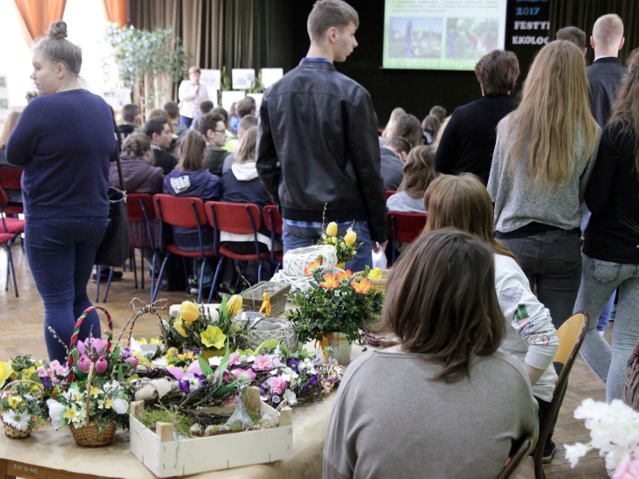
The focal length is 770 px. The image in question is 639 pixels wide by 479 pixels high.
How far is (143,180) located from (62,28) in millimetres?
2133

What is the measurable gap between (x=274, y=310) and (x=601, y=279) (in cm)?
123

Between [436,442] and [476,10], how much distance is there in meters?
10.7

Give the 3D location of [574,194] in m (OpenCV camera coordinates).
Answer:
(0.91, -0.16, 2.77)

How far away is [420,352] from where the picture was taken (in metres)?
1.38

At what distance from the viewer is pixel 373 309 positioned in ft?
6.89

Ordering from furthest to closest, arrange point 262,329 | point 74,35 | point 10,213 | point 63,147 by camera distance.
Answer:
point 74,35, point 10,213, point 63,147, point 262,329

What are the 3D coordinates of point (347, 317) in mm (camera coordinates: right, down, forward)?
(74, 209, 2078)

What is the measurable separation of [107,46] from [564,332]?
9.99 meters

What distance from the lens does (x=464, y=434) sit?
1.34 m

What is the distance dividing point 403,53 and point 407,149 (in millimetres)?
6369

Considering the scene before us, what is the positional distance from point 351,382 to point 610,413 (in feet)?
1.89

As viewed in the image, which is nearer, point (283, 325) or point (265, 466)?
point (265, 466)

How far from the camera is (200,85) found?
1045 centimetres

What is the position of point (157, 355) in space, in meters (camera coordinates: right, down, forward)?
(-0.41, 0.29, 1.94)

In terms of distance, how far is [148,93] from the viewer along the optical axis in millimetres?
11381

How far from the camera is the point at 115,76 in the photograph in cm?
1115

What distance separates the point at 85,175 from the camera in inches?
121

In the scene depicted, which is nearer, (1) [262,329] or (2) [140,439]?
(2) [140,439]

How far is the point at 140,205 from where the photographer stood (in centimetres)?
520

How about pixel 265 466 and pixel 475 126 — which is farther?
pixel 475 126

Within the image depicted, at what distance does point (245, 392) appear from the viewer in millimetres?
1671

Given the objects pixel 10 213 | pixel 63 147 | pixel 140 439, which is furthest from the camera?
pixel 10 213
